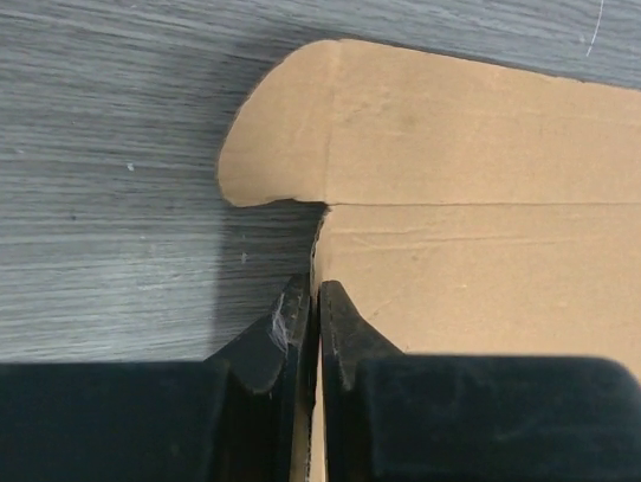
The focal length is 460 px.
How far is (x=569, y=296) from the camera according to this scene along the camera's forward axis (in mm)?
252

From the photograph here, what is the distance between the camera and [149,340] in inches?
7.22

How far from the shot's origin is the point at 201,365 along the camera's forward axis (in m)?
0.04

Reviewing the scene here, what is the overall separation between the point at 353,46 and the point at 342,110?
0.02m

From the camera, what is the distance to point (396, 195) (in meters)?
0.19

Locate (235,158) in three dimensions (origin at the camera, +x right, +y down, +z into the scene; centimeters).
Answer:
(-2.9, -2.9, 16.1)

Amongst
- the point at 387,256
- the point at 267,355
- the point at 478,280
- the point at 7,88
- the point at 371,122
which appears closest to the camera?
the point at 267,355

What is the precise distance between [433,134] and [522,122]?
49 millimetres

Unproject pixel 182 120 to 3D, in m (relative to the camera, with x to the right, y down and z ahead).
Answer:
(-0.046, -0.041, 0.155)

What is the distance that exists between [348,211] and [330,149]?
0.085 feet

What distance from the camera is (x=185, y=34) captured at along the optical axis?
5.67 inches

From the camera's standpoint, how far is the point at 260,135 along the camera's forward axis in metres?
0.16

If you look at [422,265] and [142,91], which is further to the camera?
[422,265]

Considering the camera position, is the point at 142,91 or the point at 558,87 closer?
the point at 142,91

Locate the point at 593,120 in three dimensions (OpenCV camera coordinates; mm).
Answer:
(134, -59, 225)

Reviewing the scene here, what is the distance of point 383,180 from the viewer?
0.19m

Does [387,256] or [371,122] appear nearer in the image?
[371,122]

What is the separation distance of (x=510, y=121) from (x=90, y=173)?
17.2 centimetres

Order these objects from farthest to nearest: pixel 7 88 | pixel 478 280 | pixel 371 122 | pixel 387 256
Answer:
pixel 478 280 → pixel 387 256 → pixel 371 122 → pixel 7 88

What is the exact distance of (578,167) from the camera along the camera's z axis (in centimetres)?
23.0

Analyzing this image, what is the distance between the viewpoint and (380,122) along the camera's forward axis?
17.9 centimetres

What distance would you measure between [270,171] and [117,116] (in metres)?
0.05

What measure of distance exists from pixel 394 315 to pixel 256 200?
8.2 centimetres
